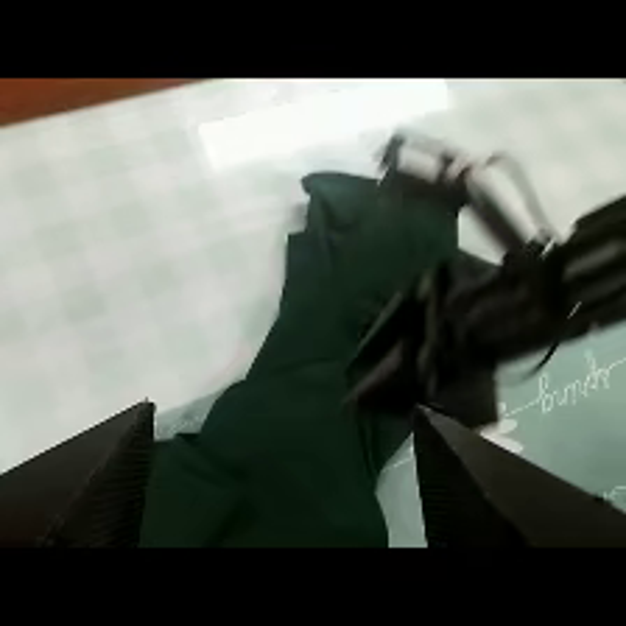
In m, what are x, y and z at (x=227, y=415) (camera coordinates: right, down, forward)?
(-0.057, 0.082, 0.600)

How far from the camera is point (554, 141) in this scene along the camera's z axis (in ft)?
2.765

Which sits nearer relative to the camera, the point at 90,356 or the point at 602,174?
the point at 90,356

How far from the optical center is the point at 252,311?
676mm

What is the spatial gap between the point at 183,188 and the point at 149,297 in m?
0.135

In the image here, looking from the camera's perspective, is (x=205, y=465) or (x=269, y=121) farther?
(x=269, y=121)

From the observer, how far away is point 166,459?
573mm

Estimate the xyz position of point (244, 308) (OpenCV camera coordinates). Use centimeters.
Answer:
(-4.8, -1.5, 67.6)

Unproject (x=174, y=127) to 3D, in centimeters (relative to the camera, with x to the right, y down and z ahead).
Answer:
(-13.2, -22.1, 75.4)

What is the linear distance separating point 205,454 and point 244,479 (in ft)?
0.134

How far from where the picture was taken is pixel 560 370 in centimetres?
70.5

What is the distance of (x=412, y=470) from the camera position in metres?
0.625

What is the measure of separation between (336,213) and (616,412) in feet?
1.172

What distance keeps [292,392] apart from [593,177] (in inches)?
19.49

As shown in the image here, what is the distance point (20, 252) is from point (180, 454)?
265mm

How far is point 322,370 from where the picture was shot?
0.624m

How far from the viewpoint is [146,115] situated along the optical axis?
0.755 meters

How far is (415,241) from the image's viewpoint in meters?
0.707

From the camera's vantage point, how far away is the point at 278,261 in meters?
0.705

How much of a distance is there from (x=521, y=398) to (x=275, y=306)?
0.268 metres

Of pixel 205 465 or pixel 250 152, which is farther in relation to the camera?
pixel 250 152
